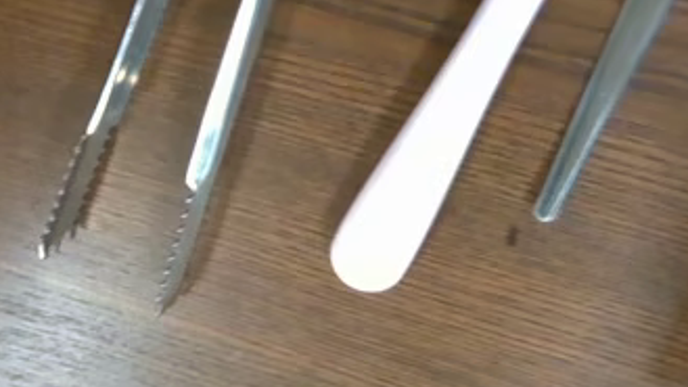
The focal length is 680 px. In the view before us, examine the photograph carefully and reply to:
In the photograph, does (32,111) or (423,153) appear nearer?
(423,153)

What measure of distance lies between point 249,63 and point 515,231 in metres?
0.088

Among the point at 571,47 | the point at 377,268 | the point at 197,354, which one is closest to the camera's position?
the point at 571,47

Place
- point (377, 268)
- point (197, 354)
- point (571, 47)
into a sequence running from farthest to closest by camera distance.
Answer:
1. point (197, 354)
2. point (377, 268)
3. point (571, 47)

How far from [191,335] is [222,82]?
8.6 cm

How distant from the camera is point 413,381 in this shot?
213 millimetres

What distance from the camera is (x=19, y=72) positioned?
0.207 meters

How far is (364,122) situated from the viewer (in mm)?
192

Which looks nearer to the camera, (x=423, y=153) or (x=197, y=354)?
(x=423, y=153)

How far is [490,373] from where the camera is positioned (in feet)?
0.680

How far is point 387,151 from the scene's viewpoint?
0.191 metres

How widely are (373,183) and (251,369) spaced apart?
7.8cm

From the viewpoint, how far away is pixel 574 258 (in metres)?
0.192

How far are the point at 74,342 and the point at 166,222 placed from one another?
0.204 ft

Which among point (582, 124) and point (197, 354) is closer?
point (582, 124)

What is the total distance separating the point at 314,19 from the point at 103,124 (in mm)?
74

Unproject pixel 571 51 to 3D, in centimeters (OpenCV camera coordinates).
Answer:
(5.7, -3.6, 17.6)

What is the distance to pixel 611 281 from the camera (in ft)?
0.630

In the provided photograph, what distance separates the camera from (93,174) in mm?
212

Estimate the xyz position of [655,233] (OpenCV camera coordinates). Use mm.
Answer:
(83, 11, 186)

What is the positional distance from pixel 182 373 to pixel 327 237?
74 mm

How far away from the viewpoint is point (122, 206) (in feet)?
0.702

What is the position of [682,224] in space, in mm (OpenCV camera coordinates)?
(89, 8, 184)
